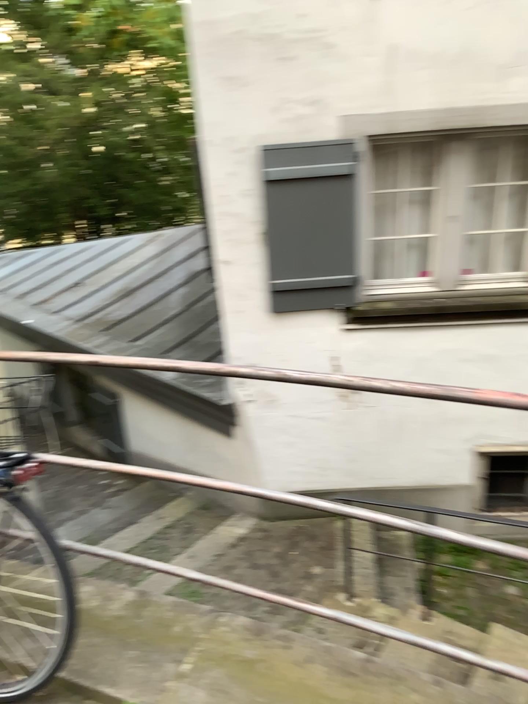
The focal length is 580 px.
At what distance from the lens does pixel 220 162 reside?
405 cm

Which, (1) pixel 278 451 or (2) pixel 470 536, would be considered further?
(1) pixel 278 451

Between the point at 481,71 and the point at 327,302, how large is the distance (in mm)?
1846

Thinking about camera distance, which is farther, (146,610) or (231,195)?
(231,195)

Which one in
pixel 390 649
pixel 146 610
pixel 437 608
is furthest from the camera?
pixel 437 608

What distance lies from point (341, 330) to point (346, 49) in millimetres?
1948

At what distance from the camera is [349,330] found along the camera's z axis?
14.9 feet

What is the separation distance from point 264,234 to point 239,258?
27cm

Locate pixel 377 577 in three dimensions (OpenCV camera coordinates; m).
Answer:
(0.85, 1.74, 4.45)

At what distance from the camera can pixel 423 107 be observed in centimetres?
390

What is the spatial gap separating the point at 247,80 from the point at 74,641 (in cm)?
342

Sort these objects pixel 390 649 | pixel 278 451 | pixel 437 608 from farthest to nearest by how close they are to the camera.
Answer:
pixel 278 451, pixel 437 608, pixel 390 649

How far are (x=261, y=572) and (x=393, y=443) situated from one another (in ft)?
4.85

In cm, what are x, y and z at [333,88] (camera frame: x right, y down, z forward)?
(45, -174, 388)

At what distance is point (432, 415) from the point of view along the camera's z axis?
462 centimetres

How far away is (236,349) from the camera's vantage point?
4621mm

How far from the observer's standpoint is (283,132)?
3.98 m

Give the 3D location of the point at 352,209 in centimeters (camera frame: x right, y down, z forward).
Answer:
(62, -100, 414)

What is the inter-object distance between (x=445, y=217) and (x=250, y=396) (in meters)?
2.07

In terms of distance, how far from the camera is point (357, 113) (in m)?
3.94

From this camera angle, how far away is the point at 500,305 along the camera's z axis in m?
4.47

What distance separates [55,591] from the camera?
6.73 ft

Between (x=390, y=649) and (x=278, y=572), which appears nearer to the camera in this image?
(x=390, y=649)
